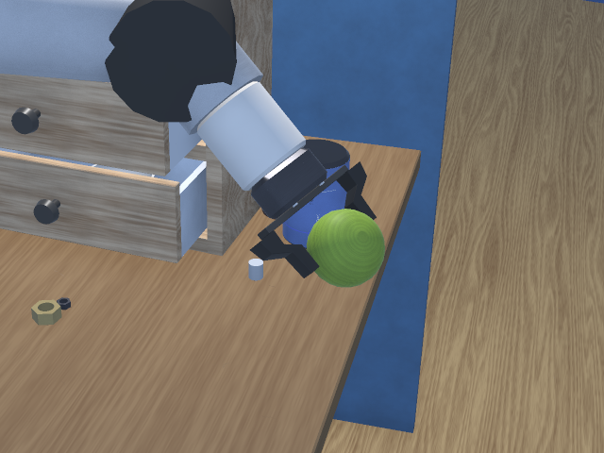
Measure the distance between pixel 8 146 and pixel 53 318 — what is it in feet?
0.632

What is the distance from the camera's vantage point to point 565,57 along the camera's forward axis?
3.783m

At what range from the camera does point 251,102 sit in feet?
2.848

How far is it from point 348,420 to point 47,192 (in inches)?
38.58

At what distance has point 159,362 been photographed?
1.033 meters

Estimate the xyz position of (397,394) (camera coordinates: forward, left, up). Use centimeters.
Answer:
(193.5, -17.3, -30.4)

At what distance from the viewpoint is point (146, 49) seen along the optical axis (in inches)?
33.10

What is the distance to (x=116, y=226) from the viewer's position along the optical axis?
3.812ft

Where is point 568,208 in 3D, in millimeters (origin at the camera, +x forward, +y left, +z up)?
(2770, -689, 48)

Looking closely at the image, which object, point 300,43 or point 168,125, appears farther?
point 300,43

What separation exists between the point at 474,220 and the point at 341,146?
1.531m

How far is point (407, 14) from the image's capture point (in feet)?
5.260

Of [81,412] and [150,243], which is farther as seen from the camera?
[150,243]

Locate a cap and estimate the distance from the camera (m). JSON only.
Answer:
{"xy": [256, 269], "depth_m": 1.162}

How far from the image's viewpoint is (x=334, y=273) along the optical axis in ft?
2.858

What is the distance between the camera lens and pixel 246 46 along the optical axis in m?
1.171

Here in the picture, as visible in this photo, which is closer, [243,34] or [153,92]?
[153,92]

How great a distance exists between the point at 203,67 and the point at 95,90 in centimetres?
24.7
